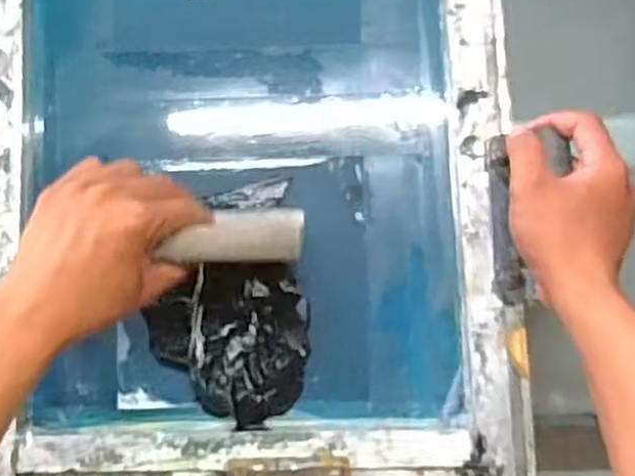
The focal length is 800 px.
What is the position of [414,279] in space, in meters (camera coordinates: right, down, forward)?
(0.069, 0.030, 0.597)

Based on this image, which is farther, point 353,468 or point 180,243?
point 353,468

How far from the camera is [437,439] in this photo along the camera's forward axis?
22.37 inches

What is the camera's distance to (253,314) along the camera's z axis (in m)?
0.585

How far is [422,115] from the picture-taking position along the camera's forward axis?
0.606 m

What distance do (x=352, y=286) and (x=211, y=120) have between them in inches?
6.48

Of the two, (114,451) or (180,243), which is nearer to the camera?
(180,243)

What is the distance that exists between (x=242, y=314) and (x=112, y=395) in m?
0.117

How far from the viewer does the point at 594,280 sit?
0.483 m

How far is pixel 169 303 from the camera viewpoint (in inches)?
23.09

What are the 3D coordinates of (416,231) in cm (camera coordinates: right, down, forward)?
(7.1, -0.5, 60.0)

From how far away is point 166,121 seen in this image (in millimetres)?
602

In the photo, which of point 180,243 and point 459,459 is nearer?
point 180,243

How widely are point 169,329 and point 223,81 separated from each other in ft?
0.637

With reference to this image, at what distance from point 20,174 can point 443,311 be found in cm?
33.0

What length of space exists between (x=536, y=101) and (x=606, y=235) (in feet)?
0.647

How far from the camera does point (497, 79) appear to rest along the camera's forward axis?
1.925 feet

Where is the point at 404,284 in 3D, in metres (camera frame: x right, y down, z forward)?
(0.061, 0.033, 0.597)

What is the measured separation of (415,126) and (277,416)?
235mm

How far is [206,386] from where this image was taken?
57.2cm

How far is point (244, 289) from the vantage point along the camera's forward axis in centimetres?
58.7
